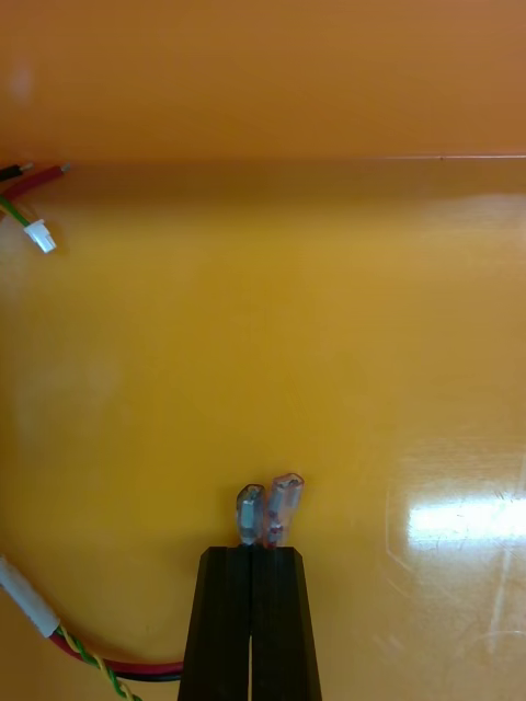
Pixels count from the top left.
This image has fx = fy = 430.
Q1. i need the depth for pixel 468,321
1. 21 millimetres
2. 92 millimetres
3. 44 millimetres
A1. 2

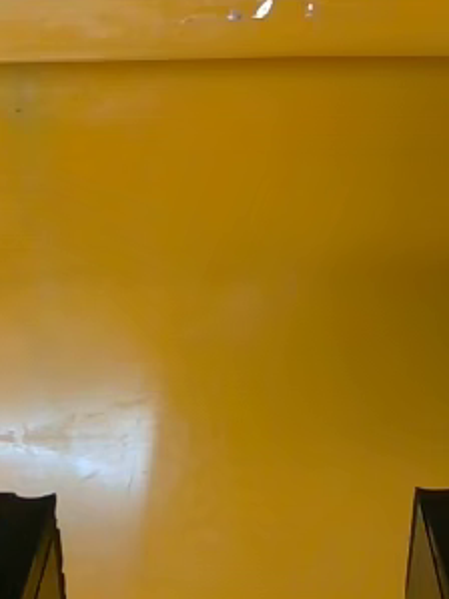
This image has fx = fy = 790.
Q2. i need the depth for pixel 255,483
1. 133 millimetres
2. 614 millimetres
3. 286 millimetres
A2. 3

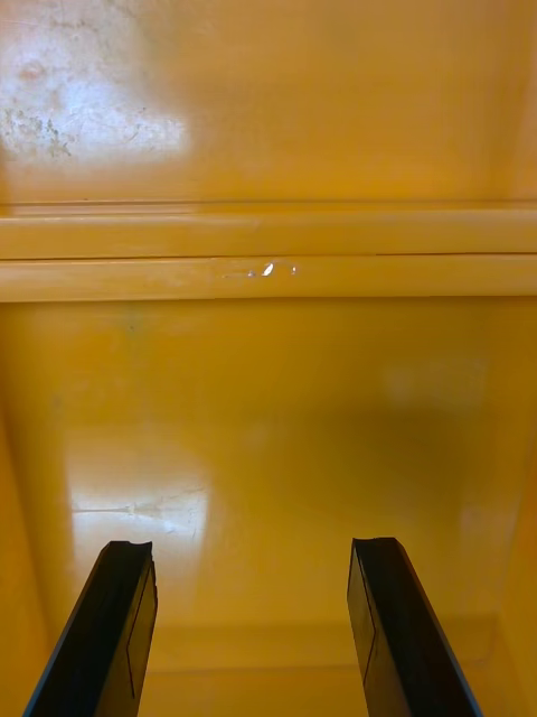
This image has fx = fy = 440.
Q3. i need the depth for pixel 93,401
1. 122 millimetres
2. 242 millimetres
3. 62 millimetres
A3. 2

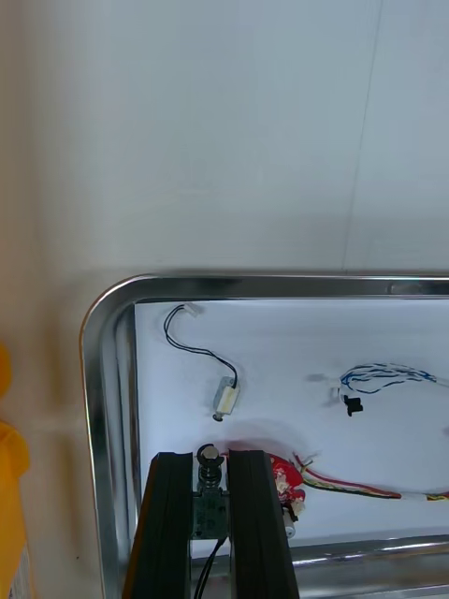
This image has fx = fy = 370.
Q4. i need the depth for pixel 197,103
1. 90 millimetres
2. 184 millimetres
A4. 2

